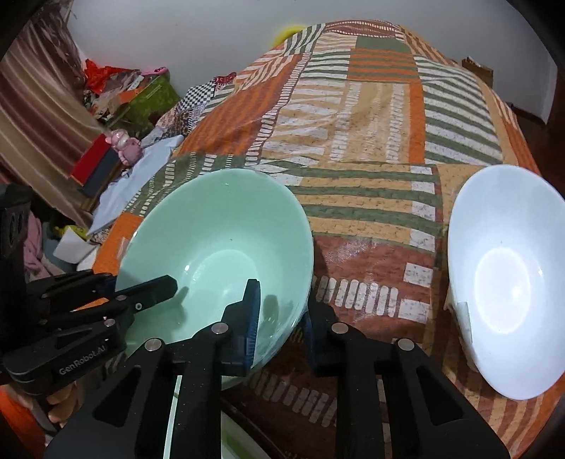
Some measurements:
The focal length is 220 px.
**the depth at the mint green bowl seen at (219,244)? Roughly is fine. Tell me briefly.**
Measured from the camera, the mint green bowl seen at (219,244) is 17 cm away.

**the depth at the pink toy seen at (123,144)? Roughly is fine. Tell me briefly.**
Measured from the camera, the pink toy seen at (123,144) is 74 cm away.

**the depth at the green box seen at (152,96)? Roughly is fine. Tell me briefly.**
Measured from the camera, the green box seen at (152,96) is 112 cm away.

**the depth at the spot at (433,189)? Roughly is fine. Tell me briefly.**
Measured from the camera, the spot at (433,189) is 14 cm away.

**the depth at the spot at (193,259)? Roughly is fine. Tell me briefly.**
Measured from the camera, the spot at (193,259) is 17 cm away.

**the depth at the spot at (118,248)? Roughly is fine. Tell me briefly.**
Measured from the camera, the spot at (118,248) is 25 cm away.

